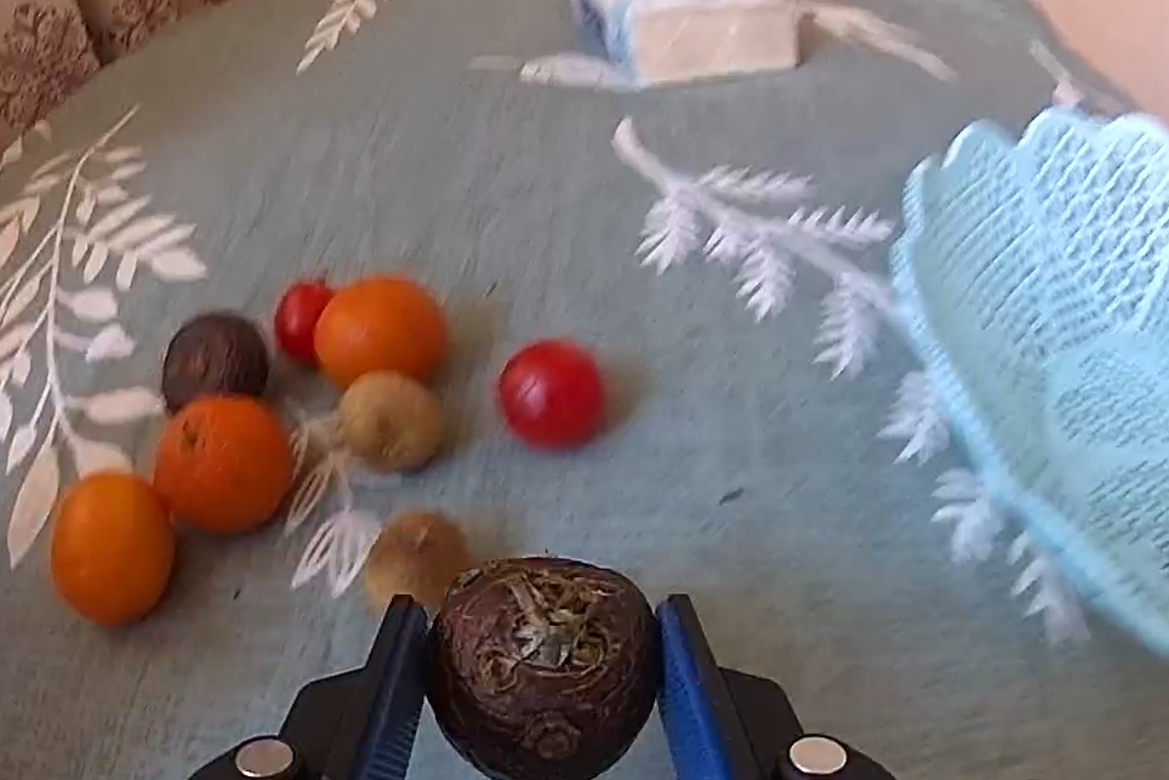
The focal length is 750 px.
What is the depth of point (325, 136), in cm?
35.3
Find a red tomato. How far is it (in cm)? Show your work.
Pixel: (552, 383)
Opposite edges: (538, 342), (564, 447)
Span in pixels = √((564 - 538)² + (447 - 342)²) = 108 px
Physical span ≈ 2.8 cm
Distance = focal length × physical span / span in pixels = 750 × 2.8 / 108 = 19.4 cm
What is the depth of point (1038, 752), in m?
0.125
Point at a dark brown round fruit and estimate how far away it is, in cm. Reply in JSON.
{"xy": [545, 652], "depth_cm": 10.5}
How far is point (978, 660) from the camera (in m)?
0.142
